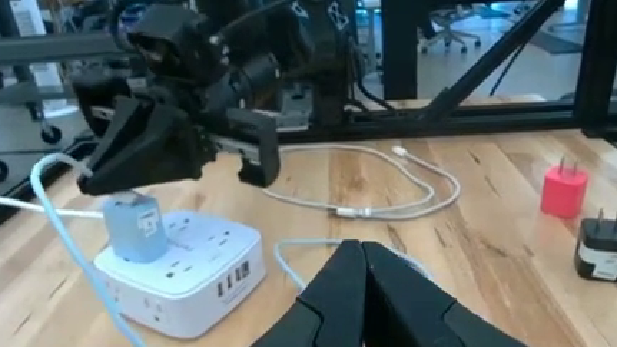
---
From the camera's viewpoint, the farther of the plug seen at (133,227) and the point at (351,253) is the plug seen at (133,227).
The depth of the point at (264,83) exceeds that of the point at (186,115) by 7.0 centimetres.
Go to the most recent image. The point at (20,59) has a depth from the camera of 232.2 centimetres.
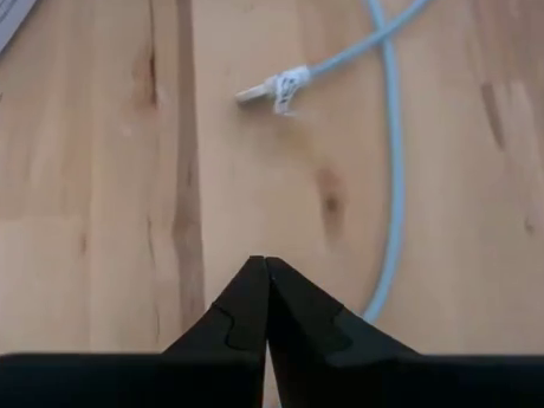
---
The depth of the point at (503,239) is 15.5 centimetres.
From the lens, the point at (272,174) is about 15.6 centimetres away.
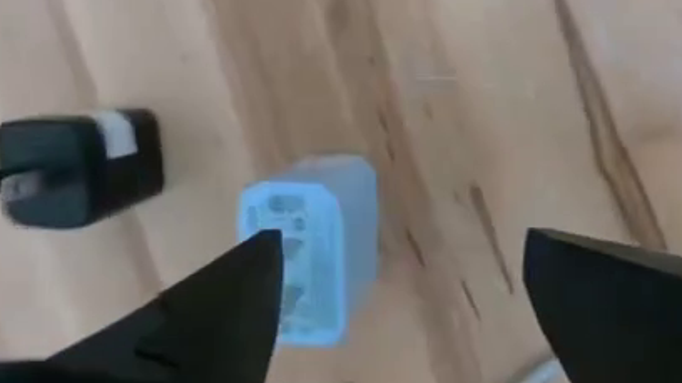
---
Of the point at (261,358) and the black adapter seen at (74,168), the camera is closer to the point at (261,358).
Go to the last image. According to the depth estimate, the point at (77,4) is 17.9 centimetres from the camera.
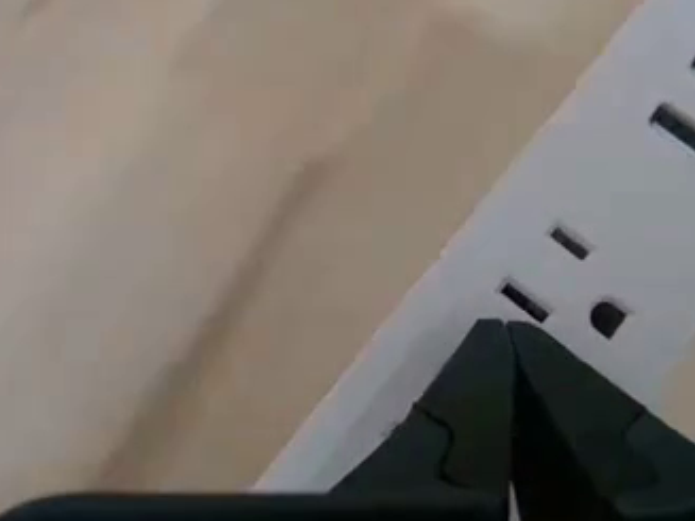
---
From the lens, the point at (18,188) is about 14.8 centimetres away.
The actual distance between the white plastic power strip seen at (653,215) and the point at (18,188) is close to 12.2 centimetres.
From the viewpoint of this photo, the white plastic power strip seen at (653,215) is 10.2 centimetres away.
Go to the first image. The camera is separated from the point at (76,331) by 34.9 centimetres.
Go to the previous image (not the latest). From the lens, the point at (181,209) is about 18.6 centimetres away.
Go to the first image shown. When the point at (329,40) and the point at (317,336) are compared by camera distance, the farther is the point at (329,40).
